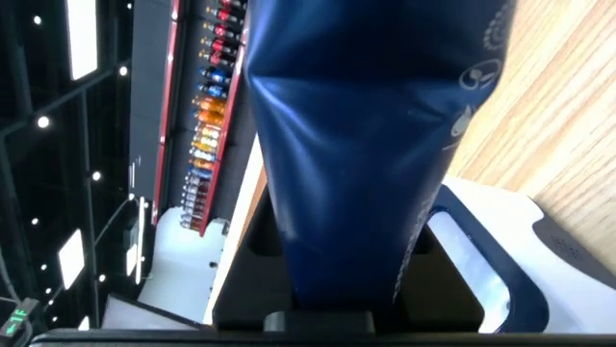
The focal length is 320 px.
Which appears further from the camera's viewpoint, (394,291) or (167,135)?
(167,135)

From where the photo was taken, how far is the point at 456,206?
176mm

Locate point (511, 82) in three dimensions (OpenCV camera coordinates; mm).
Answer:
(166, -71, 252)

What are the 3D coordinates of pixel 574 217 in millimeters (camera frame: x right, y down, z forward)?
(154, 27, 178)

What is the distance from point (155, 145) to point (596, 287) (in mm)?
2352

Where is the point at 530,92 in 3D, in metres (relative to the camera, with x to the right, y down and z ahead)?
(0.167, -0.058, 0.231)

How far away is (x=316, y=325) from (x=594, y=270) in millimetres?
154

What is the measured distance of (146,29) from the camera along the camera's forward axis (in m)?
1.888

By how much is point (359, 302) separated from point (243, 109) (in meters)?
2.031

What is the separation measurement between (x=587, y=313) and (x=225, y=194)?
220.6 centimetres

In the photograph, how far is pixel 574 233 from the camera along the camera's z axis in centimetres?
17.6

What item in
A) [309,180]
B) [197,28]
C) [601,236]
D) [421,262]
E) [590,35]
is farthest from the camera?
[197,28]

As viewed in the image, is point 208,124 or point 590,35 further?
point 208,124

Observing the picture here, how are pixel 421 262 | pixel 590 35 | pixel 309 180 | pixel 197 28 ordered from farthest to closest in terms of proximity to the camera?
pixel 197 28, pixel 590 35, pixel 421 262, pixel 309 180

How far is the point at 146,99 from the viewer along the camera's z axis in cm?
204.5

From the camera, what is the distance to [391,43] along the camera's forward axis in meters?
0.042

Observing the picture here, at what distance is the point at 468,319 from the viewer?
0.066 meters

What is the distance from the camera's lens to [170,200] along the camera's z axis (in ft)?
7.299

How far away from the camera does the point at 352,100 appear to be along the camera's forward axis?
45 millimetres

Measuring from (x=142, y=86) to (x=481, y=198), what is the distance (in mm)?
2244

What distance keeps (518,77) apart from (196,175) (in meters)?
2.070

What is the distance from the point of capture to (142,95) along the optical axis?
2038 mm

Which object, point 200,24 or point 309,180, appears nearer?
point 309,180
